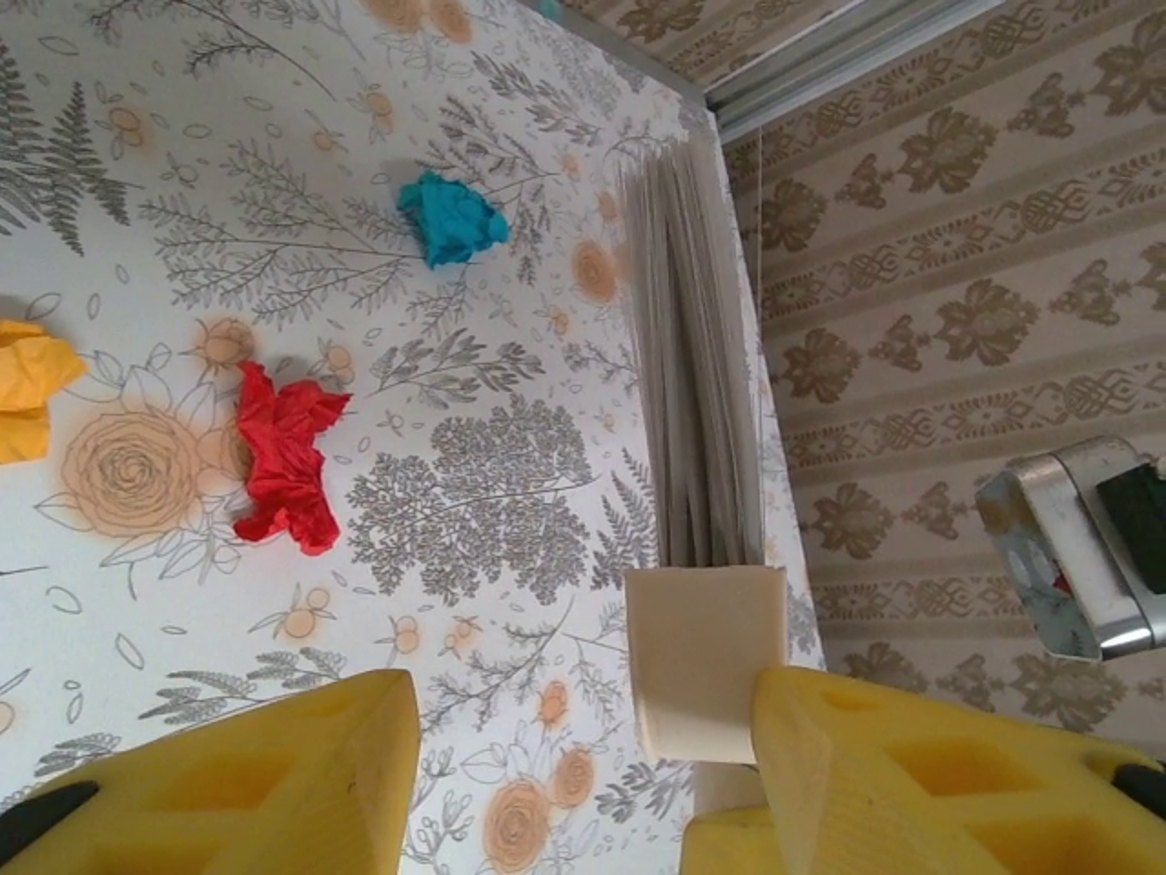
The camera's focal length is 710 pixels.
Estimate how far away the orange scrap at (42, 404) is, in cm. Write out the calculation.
Actual size ~ 3.9 cm
Edge pixels: (42, 327), (42, 458)
Size in the image = 458 - 327 = 131 px
Distance from the camera = focal length * actual size / size in the image = 710 * 3.9 / 131 = 21.1 cm
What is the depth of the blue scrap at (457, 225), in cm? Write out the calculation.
Actual size ~ 4.4 cm
Edge pixels: (429, 170), (473, 256)
Size in the image = sqrt((473 - 429)**2 + (256 - 170)**2) = 97 px
Distance from the camera = focal length * actual size / size in the image = 710 * 4.4 / 97 = 32.2 cm
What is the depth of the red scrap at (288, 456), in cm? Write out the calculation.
Actual size ~ 5.4 cm
Edge pixels: (283, 531), (295, 382)
Size in the image = sqrt((295 - 283)**2 + (531 - 382)**2) = 149 px
Distance from the camera = focal length * actual size / size in the image = 710 * 5.4 / 149 = 25.7 cm
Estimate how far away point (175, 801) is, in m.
0.06
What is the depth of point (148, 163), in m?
0.25
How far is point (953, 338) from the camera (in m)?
0.56
